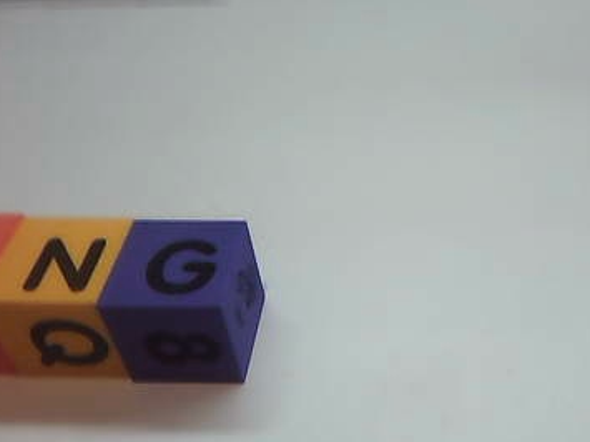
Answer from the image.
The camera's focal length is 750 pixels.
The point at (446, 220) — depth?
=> 15.5 inches.
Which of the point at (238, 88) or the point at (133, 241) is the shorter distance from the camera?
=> The point at (133, 241).
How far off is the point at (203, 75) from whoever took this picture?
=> 20.8 inches.
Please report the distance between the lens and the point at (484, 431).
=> 11.7 inches.
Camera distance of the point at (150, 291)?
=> 12.3 inches.
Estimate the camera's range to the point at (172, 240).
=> 13.2 inches.
